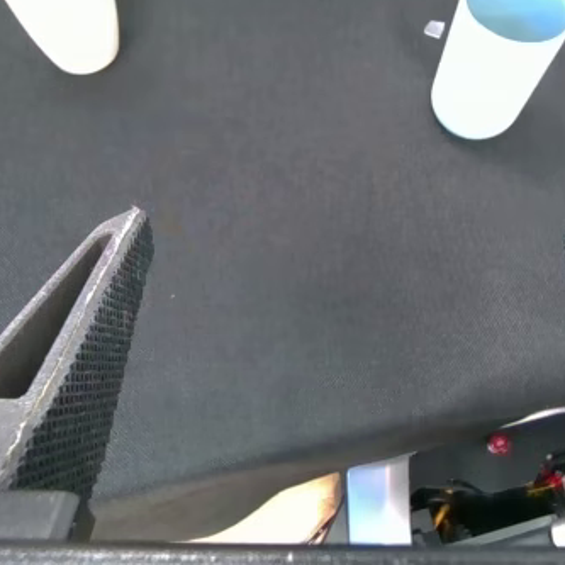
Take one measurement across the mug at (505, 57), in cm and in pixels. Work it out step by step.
Actual span ≈ 6.8 cm
Endpoints: (452, 24), (541, 80)
Apparent span = sqrt((541 - 452)^2 + (80 - 24)^2) = 105 px
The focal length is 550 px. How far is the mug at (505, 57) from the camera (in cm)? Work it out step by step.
Depth = focal length * actual span / apparent span = 550 * 6.8 / 105 = 35.6 cm
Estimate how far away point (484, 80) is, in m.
0.36
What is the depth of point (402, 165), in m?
0.40
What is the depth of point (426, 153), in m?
0.40
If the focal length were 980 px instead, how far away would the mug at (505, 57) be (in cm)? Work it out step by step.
Depth = focal length * actual span / apparent span = 980 * 6.8 / 105 = 63.5 cm
